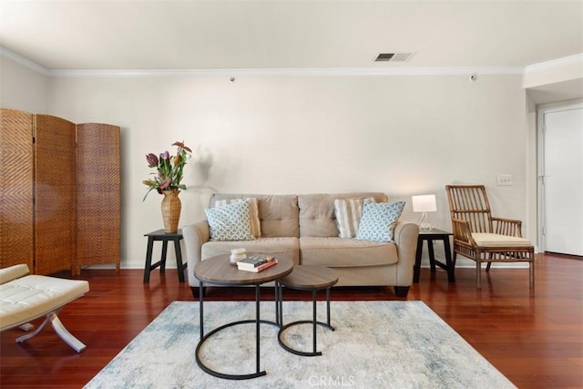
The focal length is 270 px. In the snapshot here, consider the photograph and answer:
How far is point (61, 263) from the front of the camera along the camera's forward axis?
3.02m

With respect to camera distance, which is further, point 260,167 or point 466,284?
point 260,167

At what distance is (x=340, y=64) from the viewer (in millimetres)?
3277

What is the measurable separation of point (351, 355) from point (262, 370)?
521mm

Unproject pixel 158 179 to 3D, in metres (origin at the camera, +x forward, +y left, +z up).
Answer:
(3.21, 1.58, 0.18)

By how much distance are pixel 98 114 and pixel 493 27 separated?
14.9 feet

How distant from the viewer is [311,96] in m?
3.47

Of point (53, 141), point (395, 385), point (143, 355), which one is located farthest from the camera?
point (53, 141)

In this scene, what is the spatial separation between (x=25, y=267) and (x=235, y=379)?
69.4 inches

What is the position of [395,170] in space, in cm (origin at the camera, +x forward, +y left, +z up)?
(347, -134, 30)

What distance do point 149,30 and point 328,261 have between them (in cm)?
276

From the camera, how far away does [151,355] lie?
5.22ft

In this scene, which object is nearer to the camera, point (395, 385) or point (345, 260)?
point (395, 385)

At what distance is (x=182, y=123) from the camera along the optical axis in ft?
11.5

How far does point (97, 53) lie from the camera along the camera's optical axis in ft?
9.87

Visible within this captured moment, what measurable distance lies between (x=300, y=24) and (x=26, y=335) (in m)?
3.18

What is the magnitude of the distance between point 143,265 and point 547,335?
13.1 ft

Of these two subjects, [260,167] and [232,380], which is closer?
[232,380]

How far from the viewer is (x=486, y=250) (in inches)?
105

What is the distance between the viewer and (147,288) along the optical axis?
8.99 ft

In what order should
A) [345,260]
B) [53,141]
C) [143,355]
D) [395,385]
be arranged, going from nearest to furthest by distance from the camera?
[395,385], [143,355], [345,260], [53,141]

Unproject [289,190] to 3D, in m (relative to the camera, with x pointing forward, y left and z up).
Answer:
(3.49, 0.03, 0.05)

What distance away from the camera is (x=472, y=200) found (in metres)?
3.41
